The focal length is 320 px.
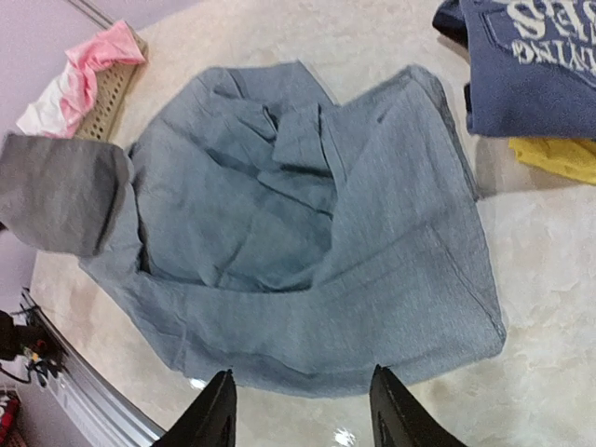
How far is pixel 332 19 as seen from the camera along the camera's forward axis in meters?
0.355

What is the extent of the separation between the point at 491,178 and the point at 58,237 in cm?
48.2

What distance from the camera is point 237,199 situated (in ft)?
0.939

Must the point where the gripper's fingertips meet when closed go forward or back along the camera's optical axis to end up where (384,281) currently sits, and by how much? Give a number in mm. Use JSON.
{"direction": "forward", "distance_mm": 121}

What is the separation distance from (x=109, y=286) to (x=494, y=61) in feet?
1.446

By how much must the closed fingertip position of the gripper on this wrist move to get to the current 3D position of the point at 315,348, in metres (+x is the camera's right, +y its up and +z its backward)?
(0.010, -0.040, -0.127)

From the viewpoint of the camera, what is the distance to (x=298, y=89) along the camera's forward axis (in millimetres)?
321

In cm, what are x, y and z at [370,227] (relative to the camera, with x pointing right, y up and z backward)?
(4.9, -0.4, -21.6)

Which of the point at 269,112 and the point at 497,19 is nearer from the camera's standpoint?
the point at 497,19

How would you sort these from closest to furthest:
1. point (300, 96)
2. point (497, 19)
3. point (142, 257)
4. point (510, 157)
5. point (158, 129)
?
point (497, 19) → point (510, 157) → point (300, 96) → point (142, 257) → point (158, 129)

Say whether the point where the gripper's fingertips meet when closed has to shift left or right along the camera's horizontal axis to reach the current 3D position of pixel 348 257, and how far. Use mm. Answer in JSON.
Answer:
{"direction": "right", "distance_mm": 32}

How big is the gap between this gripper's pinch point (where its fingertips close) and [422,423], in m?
0.044

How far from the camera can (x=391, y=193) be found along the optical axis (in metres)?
0.219

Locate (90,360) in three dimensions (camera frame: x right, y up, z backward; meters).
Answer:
(-0.327, -0.217, -0.391)

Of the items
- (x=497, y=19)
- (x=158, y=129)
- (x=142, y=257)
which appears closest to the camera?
(x=497, y=19)

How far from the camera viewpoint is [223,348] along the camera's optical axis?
26.2 cm

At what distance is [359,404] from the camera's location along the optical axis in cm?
23.1

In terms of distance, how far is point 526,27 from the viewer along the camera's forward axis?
0.489 feet

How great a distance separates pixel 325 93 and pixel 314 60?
2.82 inches

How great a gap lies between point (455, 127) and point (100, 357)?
54.1 cm

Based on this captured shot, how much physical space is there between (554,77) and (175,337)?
0.390 meters

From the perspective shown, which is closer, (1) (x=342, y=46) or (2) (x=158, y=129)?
(1) (x=342, y=46)

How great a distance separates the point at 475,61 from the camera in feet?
0.557

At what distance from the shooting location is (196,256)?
0.302 m

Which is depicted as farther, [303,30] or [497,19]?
[303,30]

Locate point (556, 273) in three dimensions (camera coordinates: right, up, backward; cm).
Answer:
(20.2, -4.0, -19.1)

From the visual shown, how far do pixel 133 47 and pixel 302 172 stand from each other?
501mm
